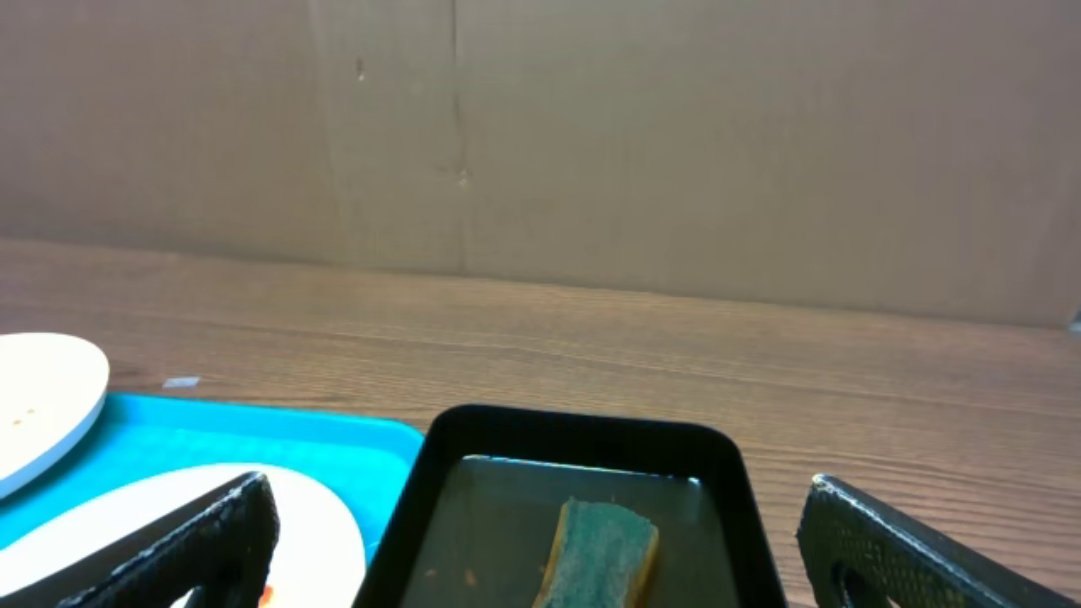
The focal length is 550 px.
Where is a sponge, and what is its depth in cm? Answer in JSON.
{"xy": [602, 556], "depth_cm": 26.8}
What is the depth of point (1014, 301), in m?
0.571
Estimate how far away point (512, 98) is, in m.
0.555
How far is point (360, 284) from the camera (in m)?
0.624
